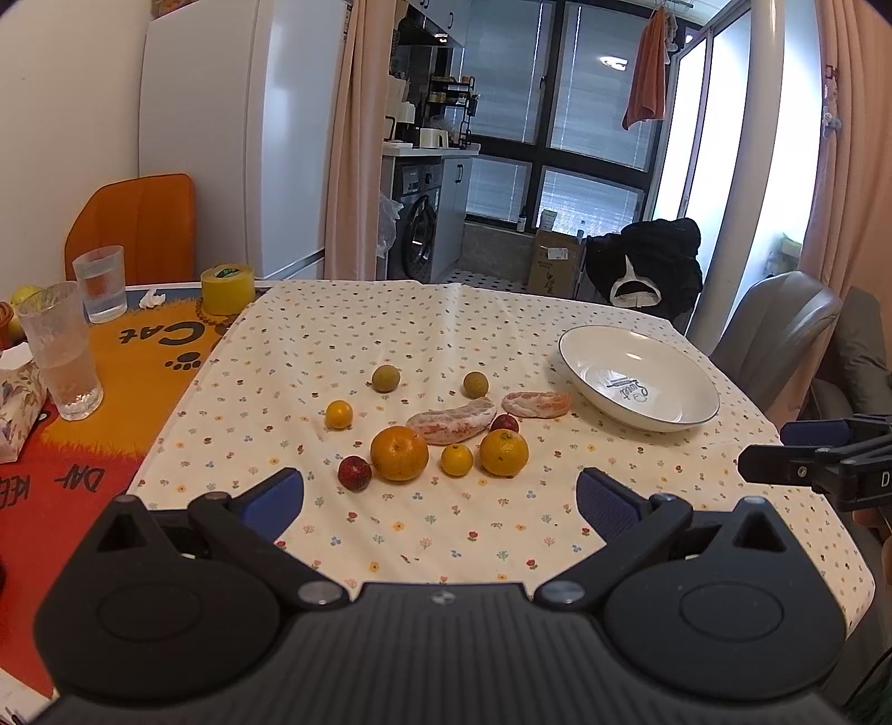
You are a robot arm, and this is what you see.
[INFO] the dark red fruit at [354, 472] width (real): 25 mm
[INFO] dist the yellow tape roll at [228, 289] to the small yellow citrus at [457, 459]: 393 mm
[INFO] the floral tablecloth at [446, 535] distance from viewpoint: 272 mm
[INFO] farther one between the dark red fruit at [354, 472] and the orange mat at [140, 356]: the orange mat
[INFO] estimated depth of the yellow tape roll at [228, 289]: 498 mm
